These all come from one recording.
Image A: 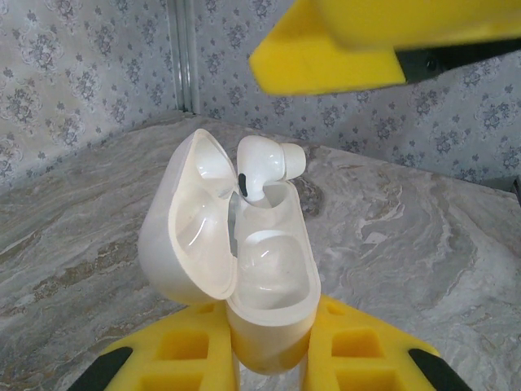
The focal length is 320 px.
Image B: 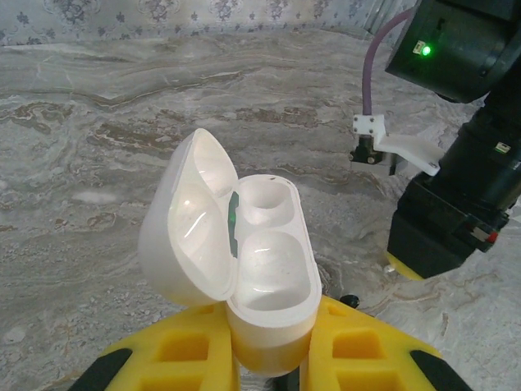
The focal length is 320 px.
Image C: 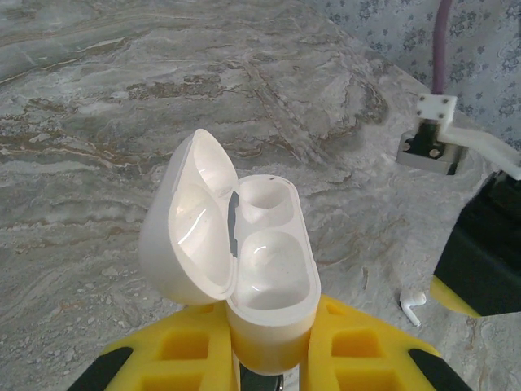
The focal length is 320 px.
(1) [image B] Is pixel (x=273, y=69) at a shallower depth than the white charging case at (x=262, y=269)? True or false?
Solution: False.
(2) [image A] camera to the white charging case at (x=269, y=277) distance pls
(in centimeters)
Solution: 7.6
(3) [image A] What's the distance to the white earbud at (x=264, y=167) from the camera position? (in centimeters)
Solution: 10.0
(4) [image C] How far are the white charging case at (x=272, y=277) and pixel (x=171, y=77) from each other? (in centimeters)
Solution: 36.5
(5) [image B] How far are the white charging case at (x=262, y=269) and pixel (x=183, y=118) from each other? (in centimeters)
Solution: 32.5
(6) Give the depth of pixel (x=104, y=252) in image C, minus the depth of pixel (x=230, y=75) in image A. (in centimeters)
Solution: -49.3
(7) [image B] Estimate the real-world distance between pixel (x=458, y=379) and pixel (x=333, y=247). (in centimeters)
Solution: 25.4
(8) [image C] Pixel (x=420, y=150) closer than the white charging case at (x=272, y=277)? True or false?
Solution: False.
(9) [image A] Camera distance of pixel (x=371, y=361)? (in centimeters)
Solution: 5.8
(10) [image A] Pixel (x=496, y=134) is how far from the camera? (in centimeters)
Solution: 57.1
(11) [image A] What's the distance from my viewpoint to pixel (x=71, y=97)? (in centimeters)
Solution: 53.6
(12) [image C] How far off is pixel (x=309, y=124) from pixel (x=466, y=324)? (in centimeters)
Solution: 28.2
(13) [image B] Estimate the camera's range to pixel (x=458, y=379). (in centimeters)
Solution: 5.3
